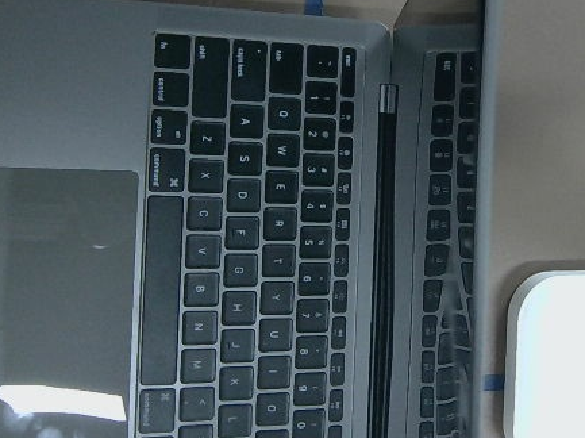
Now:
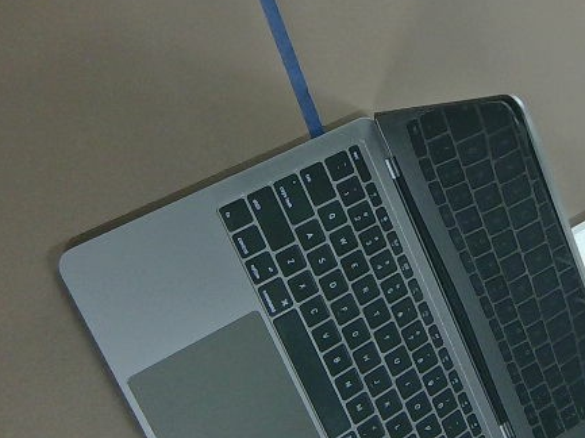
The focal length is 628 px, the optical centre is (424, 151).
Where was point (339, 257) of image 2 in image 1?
[267, 167]
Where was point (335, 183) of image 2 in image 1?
[307, 78]
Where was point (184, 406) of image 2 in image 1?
out of view
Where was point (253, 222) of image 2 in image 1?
[187, 70]
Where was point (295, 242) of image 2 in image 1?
[223, 120]
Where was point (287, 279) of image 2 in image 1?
[191, 156]
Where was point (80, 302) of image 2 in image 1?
out of view
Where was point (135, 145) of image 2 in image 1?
out of view
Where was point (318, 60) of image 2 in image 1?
out of view
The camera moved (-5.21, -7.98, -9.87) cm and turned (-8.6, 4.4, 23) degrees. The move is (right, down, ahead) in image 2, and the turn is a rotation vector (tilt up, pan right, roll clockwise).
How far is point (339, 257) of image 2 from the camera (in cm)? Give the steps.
Match in image 1: (267, 167)
Lens distortion: small
Corrected for the turn = (267, 167) rotated by (8.6, -4.4, -23) degrees = (216, 146)
Shift in x = 216 − 339 = -123 px
Pixels from centre = 216 − 424 = -208 px
Depth = (focal length × move right − pixels from centre × move ahead) / shift = (628 × (-5.21) − (-208) × (-9.87)) / (-123) = (-3271.88 − 2052.96) / (-123) = -5324.84 / (-123) = 43.3 cm
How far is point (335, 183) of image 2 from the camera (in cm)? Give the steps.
Match in image 1: (307, 78)
Lens distortion: small
Corrected for the turn = (307, 78) rotated by (8.6, -4.4, -23) degrees = (215, 45)
Shift in y = 45 − 183 = -138 px
Pixels from centre = 45 − 151 = -106 px
Depth = (focal length × move down − pixels from centre × move ahead) / shift = (628 × (-7.98) − (-106) × (-9.87)) / (-138) = (-5011.44 − 1046.22) / (-138) = -6057.66 / (-138) = 43.9 cm
